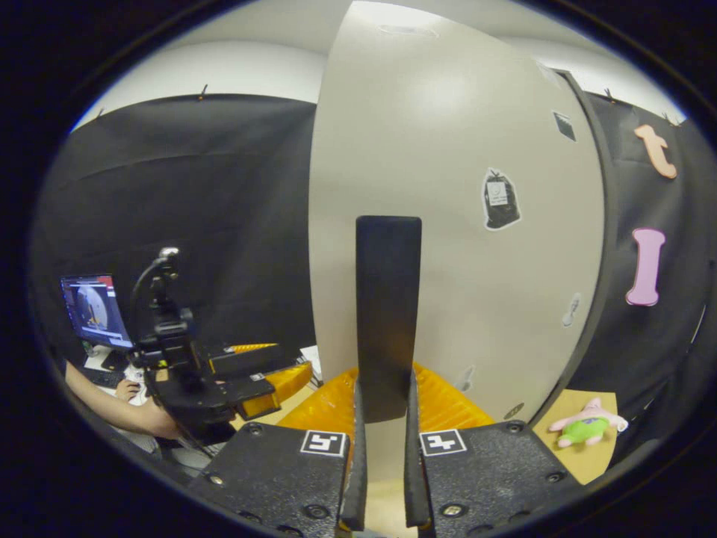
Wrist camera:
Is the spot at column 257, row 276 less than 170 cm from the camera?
Yep.
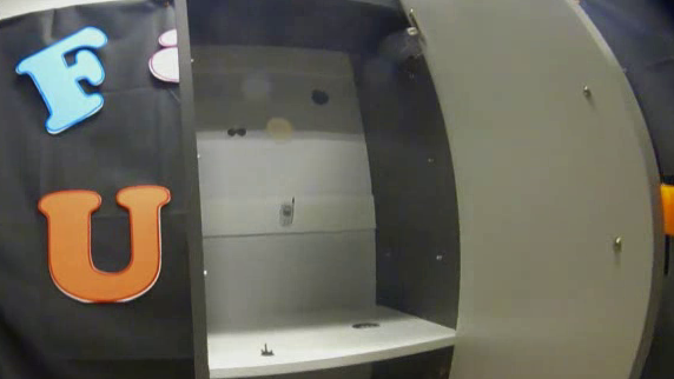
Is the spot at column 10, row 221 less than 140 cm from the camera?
Yep.
